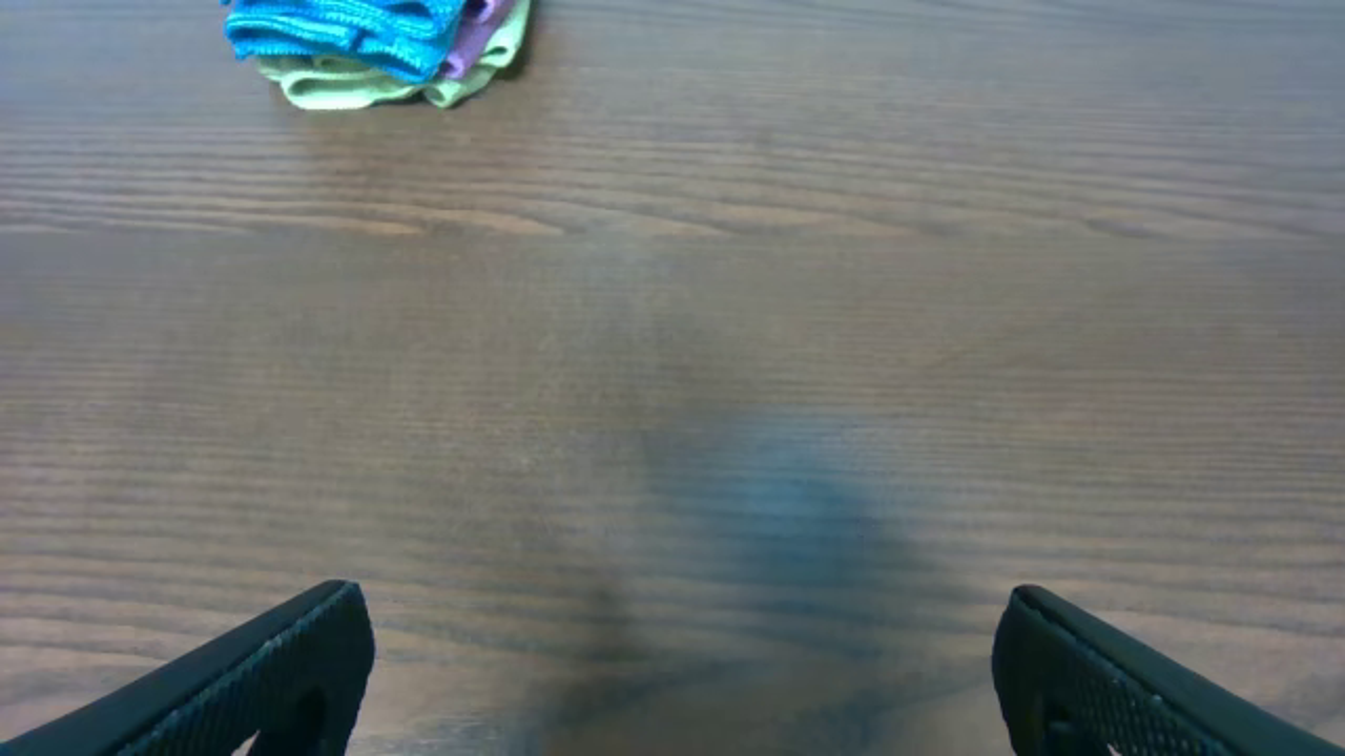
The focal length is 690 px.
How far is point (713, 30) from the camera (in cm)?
42.0
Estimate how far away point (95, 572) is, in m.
0.212
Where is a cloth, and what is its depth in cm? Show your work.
Location: (385, 32)
Edges: (232, 42), (452, 42)
Size in the image = 452 - 232 = 220 px
Real size ≈ 10.7 cm
Depth = focal length × real size / size in the image = 690 × 10.7 / 220 = 33.6 cm
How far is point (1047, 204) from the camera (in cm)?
32.4
